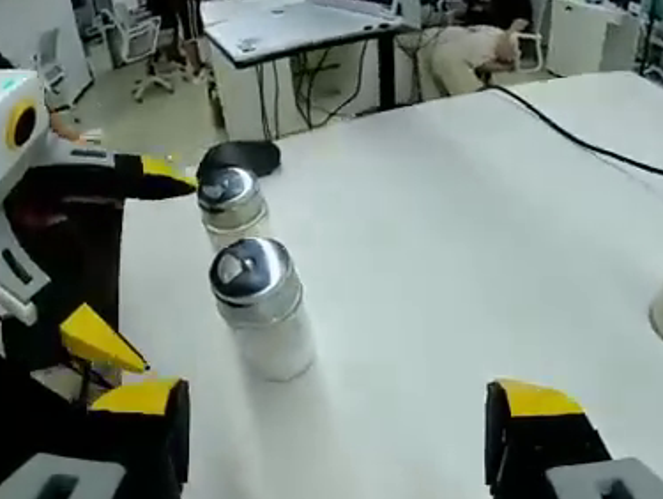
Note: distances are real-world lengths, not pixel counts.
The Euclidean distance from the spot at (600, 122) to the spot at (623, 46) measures 156.7 centimetres.
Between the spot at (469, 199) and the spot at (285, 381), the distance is 19.2 centimetres.
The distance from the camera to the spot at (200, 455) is 18.5 centimetres.
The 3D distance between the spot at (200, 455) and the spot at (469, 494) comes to 15.4 centimetres.
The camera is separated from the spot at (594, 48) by 126.5 centimetres.
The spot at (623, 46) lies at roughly 115.1 centimetres from the camera.
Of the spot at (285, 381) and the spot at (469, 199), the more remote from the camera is the spot at (469, 199).
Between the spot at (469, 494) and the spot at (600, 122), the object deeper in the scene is the spot at (600, 122).
